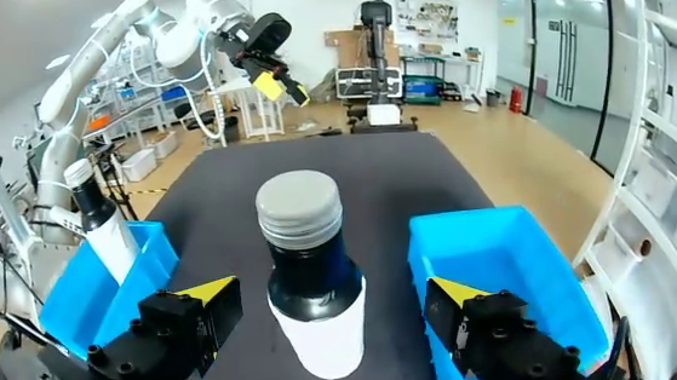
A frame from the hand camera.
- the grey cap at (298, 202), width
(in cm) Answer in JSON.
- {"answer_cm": 3.8}
